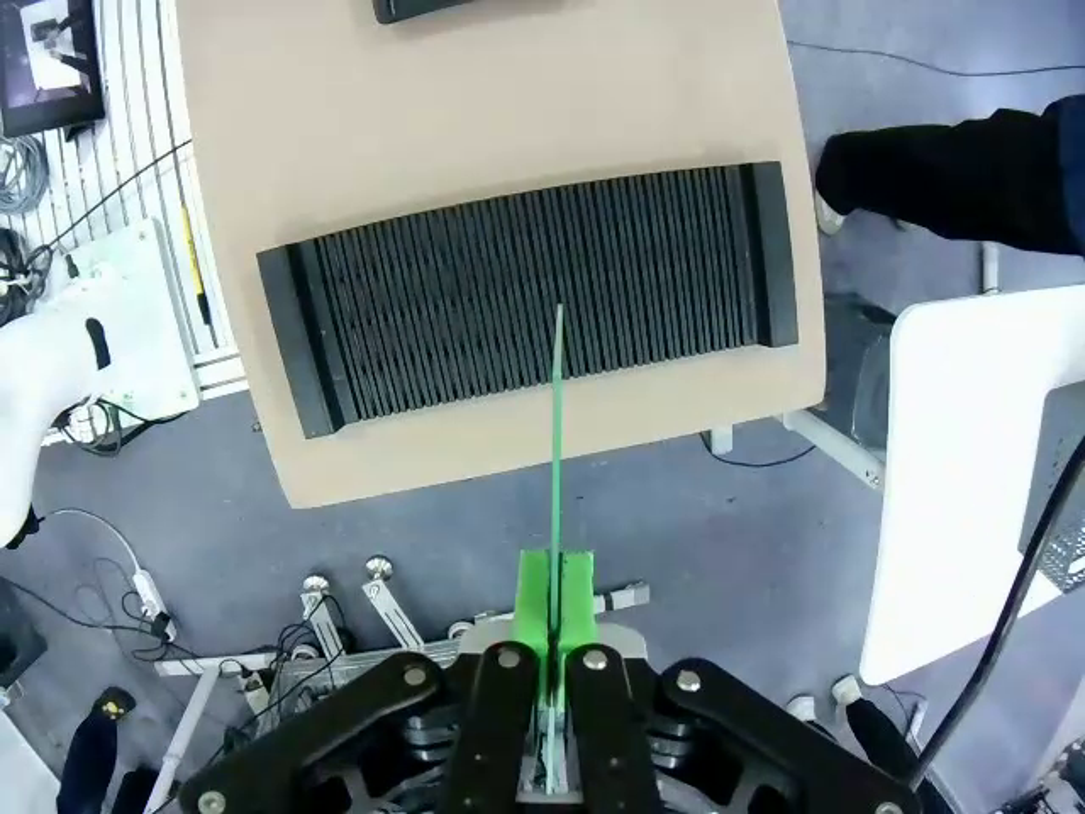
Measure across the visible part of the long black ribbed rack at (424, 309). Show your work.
Physical span: about 16.3 cm
Edge pixels: (515, 195), (549, 368)
Span in pixels = sqrt((549 - 515)^2 + (368 - 195)^2) = 176 px
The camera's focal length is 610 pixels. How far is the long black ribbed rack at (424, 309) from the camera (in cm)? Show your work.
Depth = focal length * physical span / span in pixels = 610 * 16.3 / 176 = 56.5 cm
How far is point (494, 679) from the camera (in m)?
0.100
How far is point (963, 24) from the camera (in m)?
1.256
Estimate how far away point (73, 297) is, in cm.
52.9
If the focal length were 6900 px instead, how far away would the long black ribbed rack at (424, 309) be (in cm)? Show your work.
Depth = focal length * physical span / span in pixels = 6900 * 16.3 / 176 = 639.0 cm
